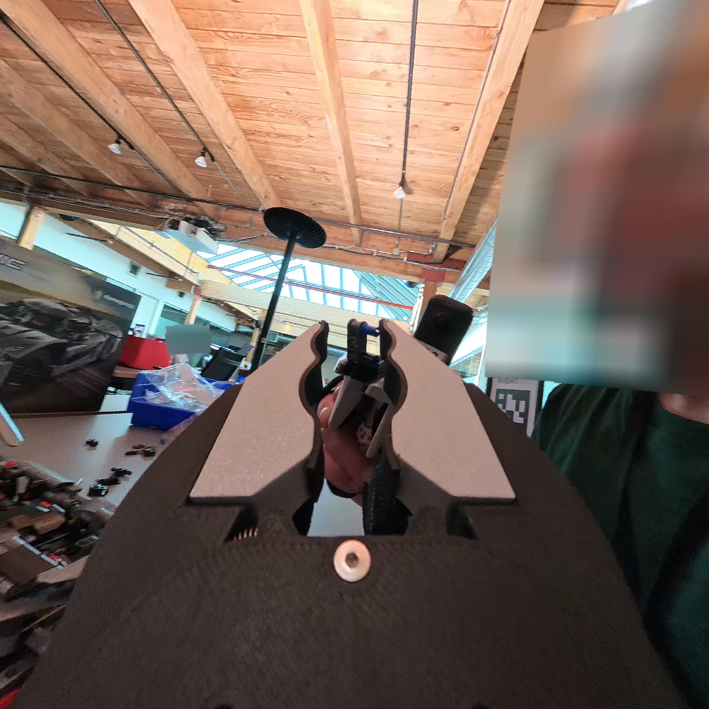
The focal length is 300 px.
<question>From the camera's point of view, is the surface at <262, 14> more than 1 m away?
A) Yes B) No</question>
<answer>A</answer>
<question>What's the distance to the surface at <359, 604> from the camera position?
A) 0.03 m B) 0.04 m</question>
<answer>B</answer>
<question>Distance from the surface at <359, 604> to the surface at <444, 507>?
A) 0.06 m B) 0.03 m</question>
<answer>B</answer>
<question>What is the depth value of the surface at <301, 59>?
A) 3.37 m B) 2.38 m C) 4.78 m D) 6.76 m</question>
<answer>B</answer>
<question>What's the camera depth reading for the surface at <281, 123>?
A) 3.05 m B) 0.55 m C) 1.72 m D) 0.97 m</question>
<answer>A</answer>
